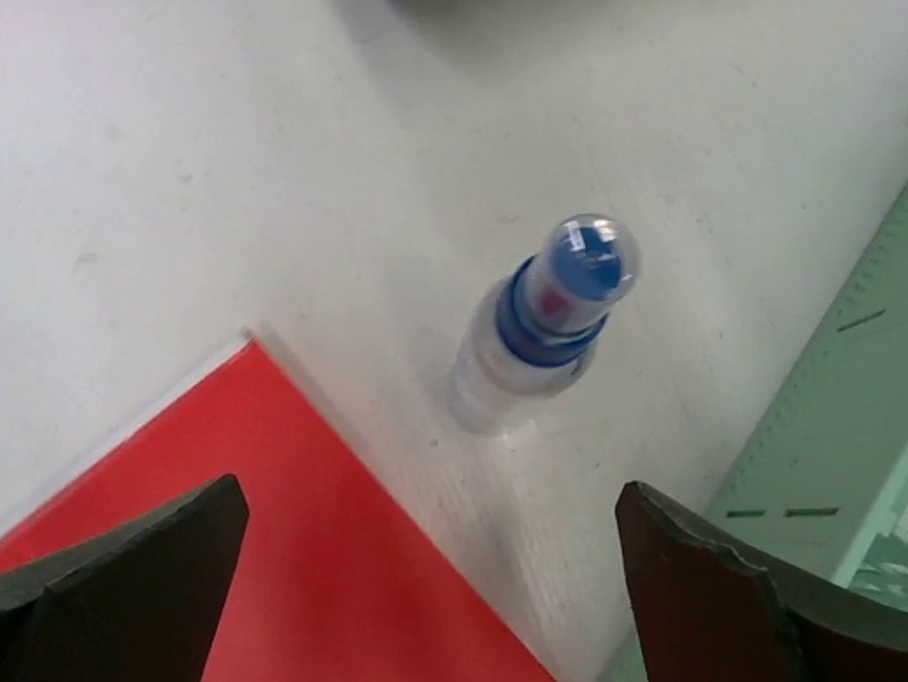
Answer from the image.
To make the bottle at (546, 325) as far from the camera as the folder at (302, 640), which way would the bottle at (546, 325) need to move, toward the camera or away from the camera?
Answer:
away from the camera
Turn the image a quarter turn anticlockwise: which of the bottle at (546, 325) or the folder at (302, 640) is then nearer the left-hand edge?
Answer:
the bottle
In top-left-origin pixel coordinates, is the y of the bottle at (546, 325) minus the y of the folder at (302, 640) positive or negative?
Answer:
negative
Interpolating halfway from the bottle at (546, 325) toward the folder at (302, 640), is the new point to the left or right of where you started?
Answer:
left
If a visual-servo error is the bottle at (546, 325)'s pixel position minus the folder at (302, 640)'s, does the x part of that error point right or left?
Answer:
right
